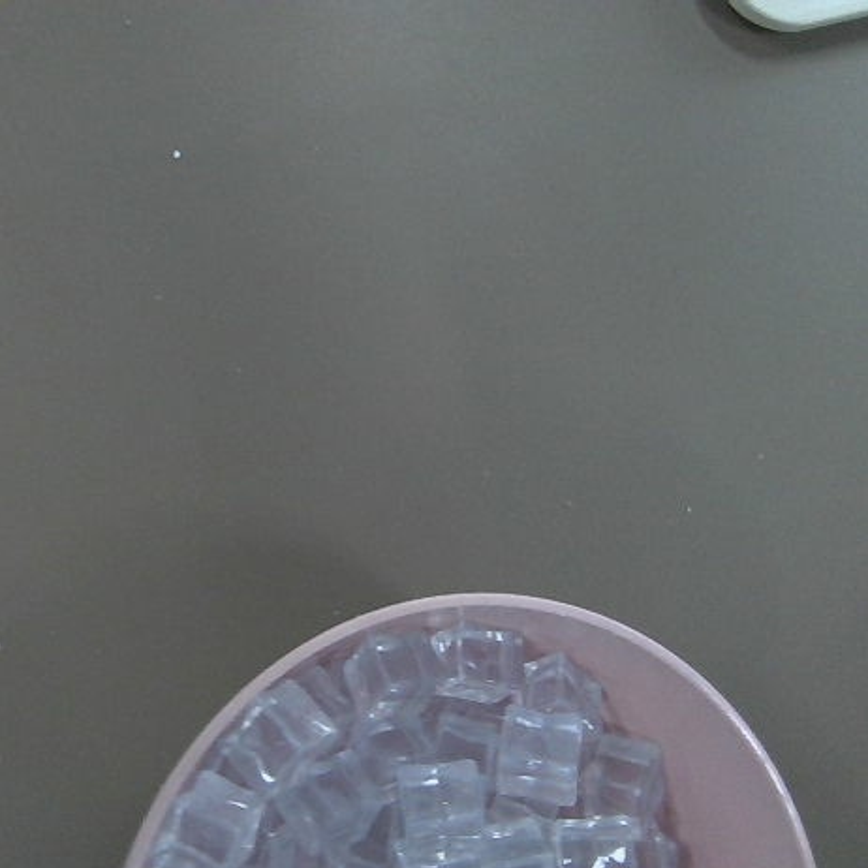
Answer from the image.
[request] Suppose two grippers wait at opposite side edges of the image. Which one, right or left, has the longer reach to the pink bowl at (x=735, y=821)?
[reply] left
[request] For the part of the pink bowl at (x=735, y=821) to be deleted by the crop, which half of the frame should be trimmed off, left or right?
[reply] right
